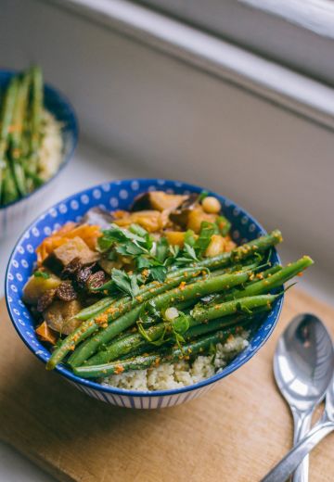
How far is the carrot piece at 66,235 from me, looking through this camera? Use a full sentence. -> Looking through the camera, the carrot piece at 66,235 is about 469 millimeters away.
Estimate, in the real 3D scene, the distance from the cooked green bean at 153,358 to the aubergine chunk at 70,255. Use a full sentence. -> The distance from the cooked green bean at 153,358 to the aubergine chunk at 70,255 is 76 millimeters.
Figure out the length of the carrot piece at 66,235. Use a full sentence. -> The maximum extent of the carrot piece at 66,235 is roughly 38 millimeters.
Tell me how far it is between the carrot piece at 66,235 and the green bean at 161,328. Use a full sentence. -> A string stretched from the carrot piece at 66,235 to the green bean at 161,328 would measure 90 millimeters.
How long is the green bean at 161,328, as best you can tell? Use a full sentence. -> Tip to tip, the green bean at 161,328 measures about 113 millimeters.
What is the distance between the camera and the green bean at 161,328? Use a full sentence. -> The camera depth at the green bean at 161,328 is 419 millimeters.
